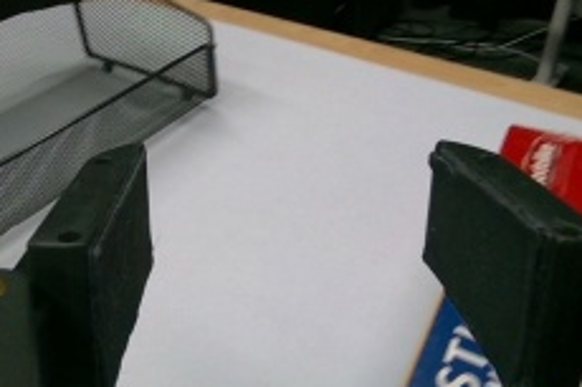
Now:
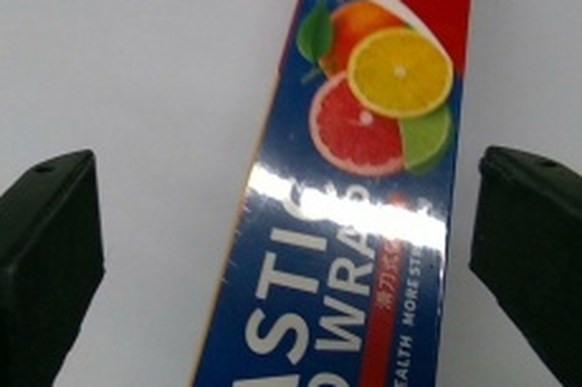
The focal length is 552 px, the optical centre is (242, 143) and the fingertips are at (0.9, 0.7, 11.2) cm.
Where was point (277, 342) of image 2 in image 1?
out of view
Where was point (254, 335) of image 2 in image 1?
[443, 380]
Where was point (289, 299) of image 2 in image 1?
[467, 366]
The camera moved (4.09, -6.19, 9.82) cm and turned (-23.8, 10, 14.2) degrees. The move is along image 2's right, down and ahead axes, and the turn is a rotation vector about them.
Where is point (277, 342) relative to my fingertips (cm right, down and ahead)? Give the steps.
In image 1: out of view, so can't triangulate
Depth ~ 12.4 cm
Right of the camera = (x - centre x) * depth / focal length = (277 - 242) * 12.4 / 552 = 0.8 cm
Down from the camera = (y - centre y) * depth / focal length = (342 - 143) * 12.4 / 552 = 4.5 cm
From the fingertips = (right, down, depth) - fingertips = (0.8, 4.5, 12.4) - (0.9, 0.7, 11.2) = (-0.1, 3.8, 1.2) cm
Between the fingers? no
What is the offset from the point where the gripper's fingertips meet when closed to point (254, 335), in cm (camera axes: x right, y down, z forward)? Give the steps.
In image 1: (443, 380)
Lens distortion: small
With the camera's turn undone = (443, 380) rotated by (23.8, -10, -14.2) degrees = (349, 96)
Disparity in y = 96 - 335 = -239 px
Pixels from centre = 96 - 143 = -47 px
Depth = (focal length * move down - pixels from centre * move ahead) / disparity = (552 * (-6.19) - (-47) * 9.82) / (-239) = (-3416.88 - (-461.54)) / (-239) = -2955.34 / (-239) = 12.4 cm
Right of the camera = (x - centre x) * depth / focal length = (254 - 242) * 12.4 / 552 = 0.3 cm
Down from the camera = (y - centre y) * depth / focal length = (335 - 143) * 12.4 / 552 = 4.3 cm
From the fingertips = (right, down, depth) - fingertips = (0.3, 4.3, 12.4) - (0.9, 0.7, 11.2) = (-0.6, 3.6, 1.2) cm
Between the fingers? no
